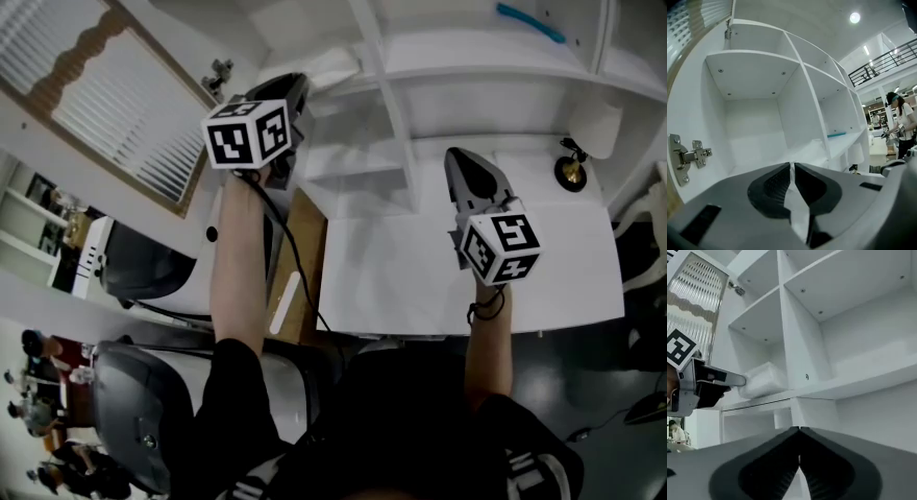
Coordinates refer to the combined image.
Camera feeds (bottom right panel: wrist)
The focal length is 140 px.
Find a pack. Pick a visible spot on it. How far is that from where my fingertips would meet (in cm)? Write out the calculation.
Where the fingertips would meet: pixel (789, 427), depth ≈ 10.7 cm
Pack: pixel (763, 379), depth ≈ 28.3 cm
Forward = object depth - fingertip depth = 28.3 - 10.7 = 17.6 cm
Right of the fingertips ≈ -6.4 cm
Down from the fingertips ≈ -1.6 cm
Distance = √(forward² + right² + down²) = √(17.6² + (-6.4)² + (-1.6)²) = 18.8 cm
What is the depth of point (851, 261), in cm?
32.7
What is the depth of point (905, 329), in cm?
38.5
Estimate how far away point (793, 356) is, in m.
0.305
